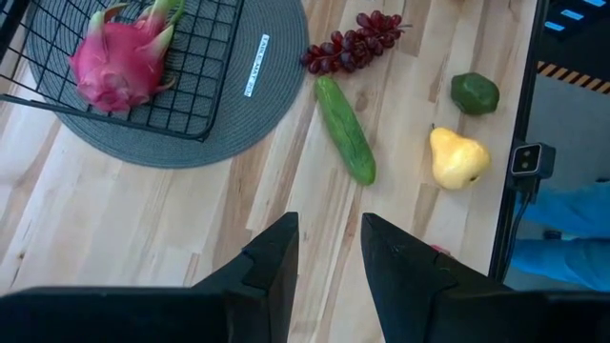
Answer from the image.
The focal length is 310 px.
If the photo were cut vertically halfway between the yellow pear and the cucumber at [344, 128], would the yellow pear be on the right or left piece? right
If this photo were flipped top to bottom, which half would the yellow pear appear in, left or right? right
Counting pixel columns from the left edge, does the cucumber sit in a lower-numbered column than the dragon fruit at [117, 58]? no
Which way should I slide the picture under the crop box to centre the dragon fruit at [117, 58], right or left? right
